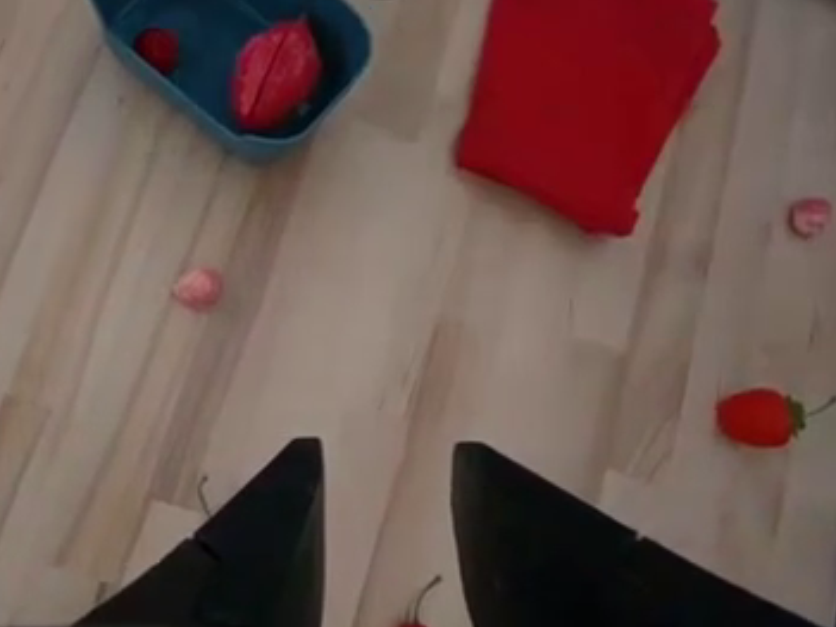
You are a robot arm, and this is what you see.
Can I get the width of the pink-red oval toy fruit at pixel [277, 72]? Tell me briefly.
Approximately 55mm.
